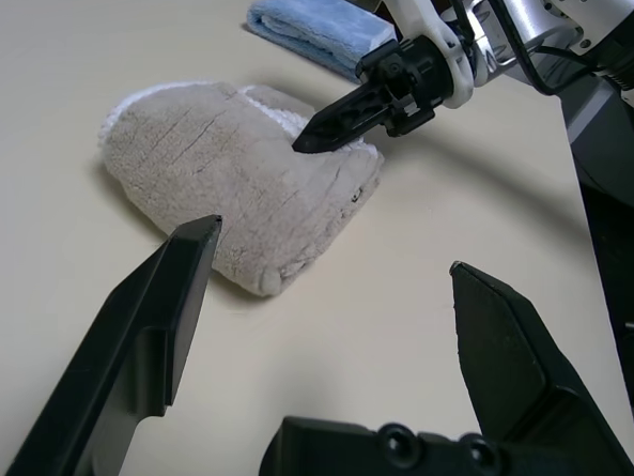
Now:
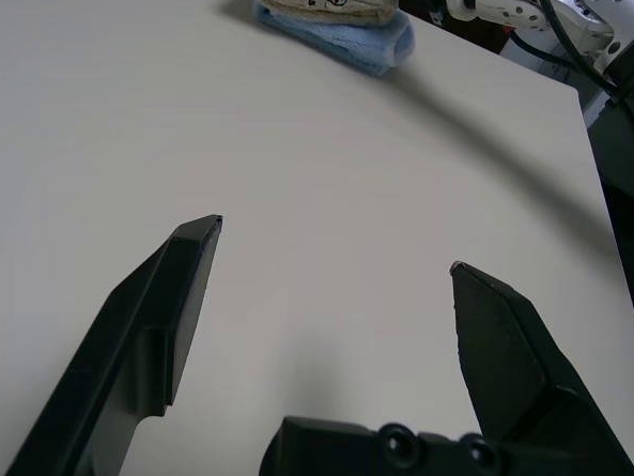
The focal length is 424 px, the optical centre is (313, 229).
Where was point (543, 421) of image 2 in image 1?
on the gripper
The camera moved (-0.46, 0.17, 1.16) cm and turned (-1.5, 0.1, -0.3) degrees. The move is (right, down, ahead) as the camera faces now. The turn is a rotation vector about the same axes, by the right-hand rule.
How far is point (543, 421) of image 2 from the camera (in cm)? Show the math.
In image 1: it moves with the camera, so can't triangulate
Depth by eye ≈ 8.2 cm
